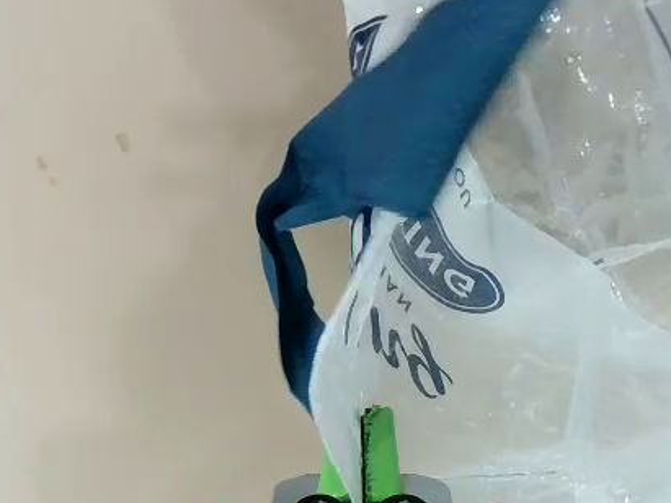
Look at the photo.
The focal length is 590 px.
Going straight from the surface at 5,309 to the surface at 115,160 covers 13.6 centimeters.
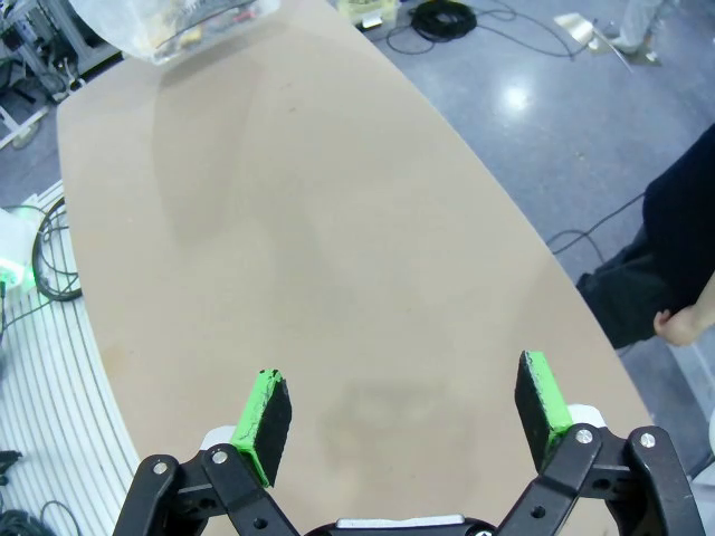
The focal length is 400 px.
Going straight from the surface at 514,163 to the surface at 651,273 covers 107.1 centimeters.
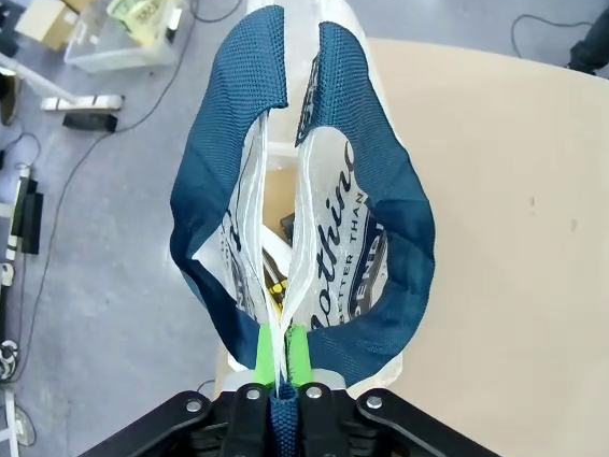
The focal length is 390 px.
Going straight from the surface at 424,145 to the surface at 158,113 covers 133.2 centimeters.
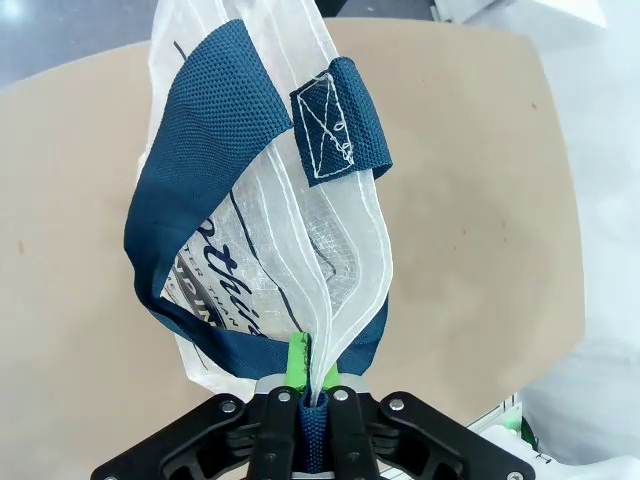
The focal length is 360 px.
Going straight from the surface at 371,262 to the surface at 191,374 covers 29.7 centimeters.
